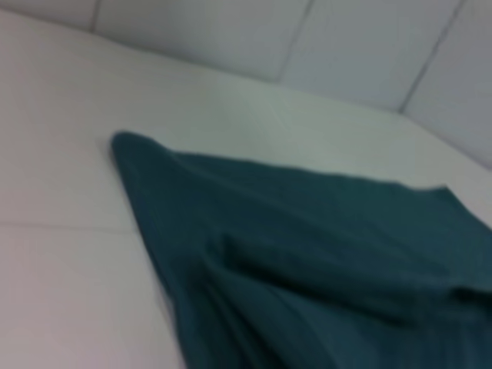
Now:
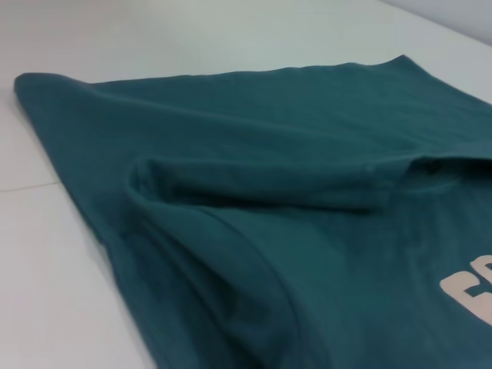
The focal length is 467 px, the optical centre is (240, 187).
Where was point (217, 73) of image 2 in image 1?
[278, 164]
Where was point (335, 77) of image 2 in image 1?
[382, 192]
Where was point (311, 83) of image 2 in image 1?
[360, 192]
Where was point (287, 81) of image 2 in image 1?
[338, 186]
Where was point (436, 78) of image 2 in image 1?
[473, 214]
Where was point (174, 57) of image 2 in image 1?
[243, 142]
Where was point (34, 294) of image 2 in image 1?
[109, 326]
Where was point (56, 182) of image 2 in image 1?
[136, 232]
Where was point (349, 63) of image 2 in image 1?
[395, 182]
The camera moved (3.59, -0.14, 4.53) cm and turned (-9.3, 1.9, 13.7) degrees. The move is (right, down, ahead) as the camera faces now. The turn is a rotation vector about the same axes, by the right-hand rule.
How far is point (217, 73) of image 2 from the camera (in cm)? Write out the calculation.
Same point in image 1: (278, 164)
Lens distortion: small
Corrected for the turn = (278, 164) rotated by (9.3, -1.9, -13.7) degrees = (247, 81)
Parallax in x = 247 - 217 = 30 px
Pixels from centre = 247 - 240 = 7 px
Depth = (focal length × move right - pixels from centre × move ahead) / parallax = (467 × 3.59 - 7 × 4.53) / 30 = (1676.53 - 31.71) / 30 = 1644.82 / 30 = 54.8 cm
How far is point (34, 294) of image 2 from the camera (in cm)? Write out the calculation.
Same point in image 1: (109, 326)
Lens distortion: small
Corrected for the turn = (109, 326) rotated by (9.3, -1.9, -13.7) degrees = (125, 276)
Parallax in x = 125 - 34 = 91 px
Pixels from centre = 125 - 240 = -115 px
Depth = (focal length × move right - pixels from centre × move ahead) / parallax = (467 × 3.59 - (-115) × 4.53) / 91 = (1676.53 - (-520.95)) / 91 = 2197.48 / 91 = 24.1 cm
